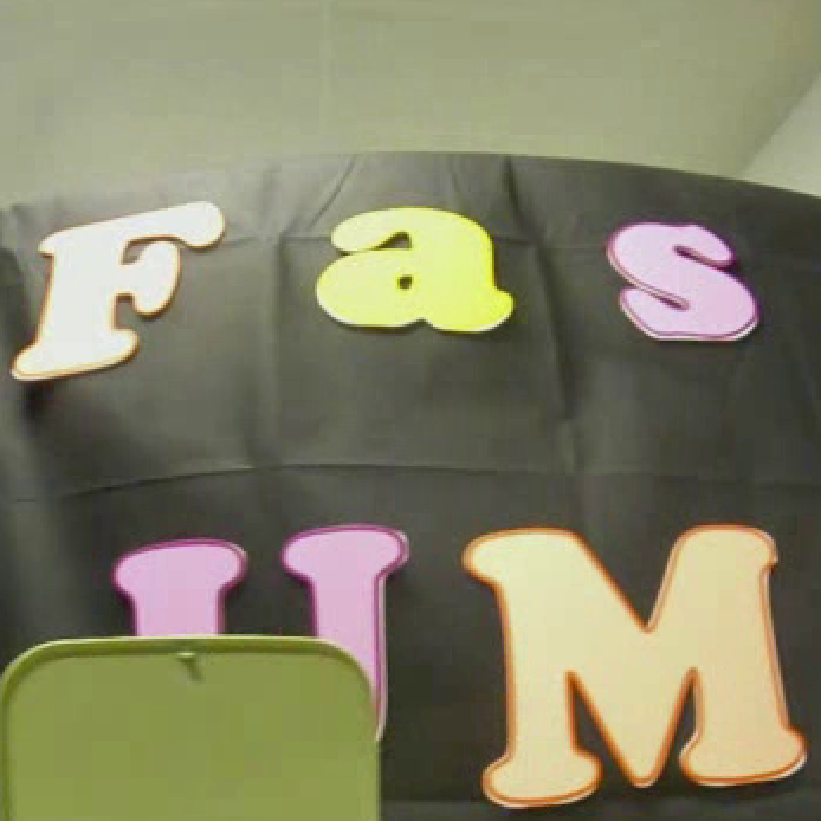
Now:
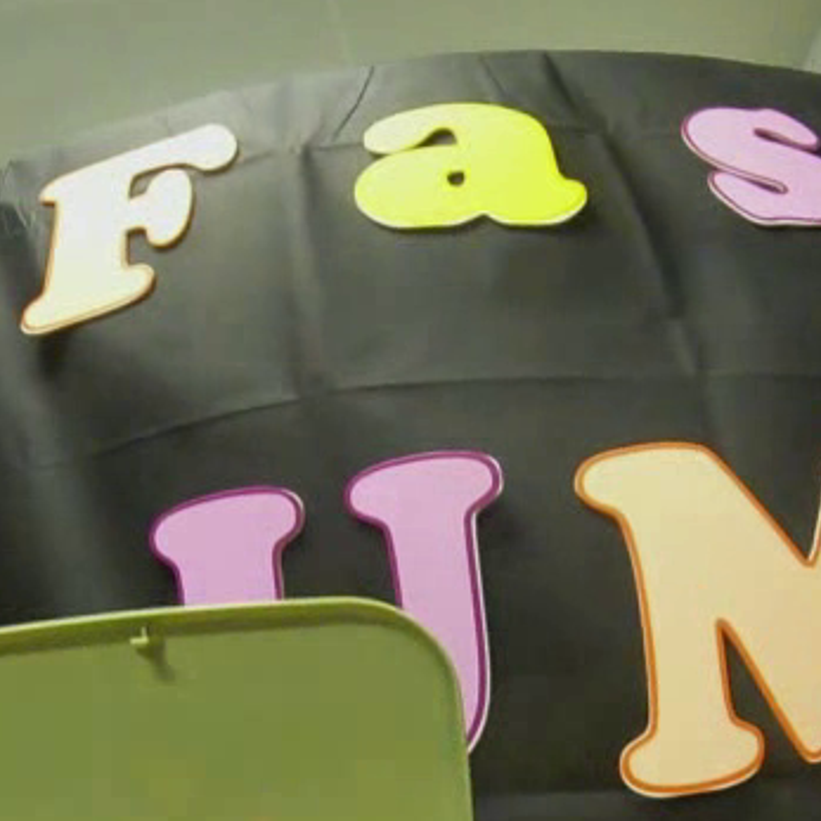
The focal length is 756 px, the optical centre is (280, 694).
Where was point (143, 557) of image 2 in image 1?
[105, 589]
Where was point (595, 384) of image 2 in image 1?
[491, 475]
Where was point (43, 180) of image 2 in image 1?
[44, 231]
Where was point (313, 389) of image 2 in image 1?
[263, 461]
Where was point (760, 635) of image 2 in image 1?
[602, 686]
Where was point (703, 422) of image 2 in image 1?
[575, 512]
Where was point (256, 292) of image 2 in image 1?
[223, 368]
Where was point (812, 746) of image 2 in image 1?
[640, 774]
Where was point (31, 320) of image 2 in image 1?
[22, 367]
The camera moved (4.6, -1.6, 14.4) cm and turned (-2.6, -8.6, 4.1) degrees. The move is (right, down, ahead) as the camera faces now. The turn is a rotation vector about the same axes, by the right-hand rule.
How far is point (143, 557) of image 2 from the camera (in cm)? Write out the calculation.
In image 1: (105, 589)
Lens distortion: too large to triangulate
Depth by eye: about 70.7 cm
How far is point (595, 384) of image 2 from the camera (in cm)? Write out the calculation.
In image 1: (491, 475)
Lens distortion: too large to triangulate
Depth by eye: about 55.1 cm
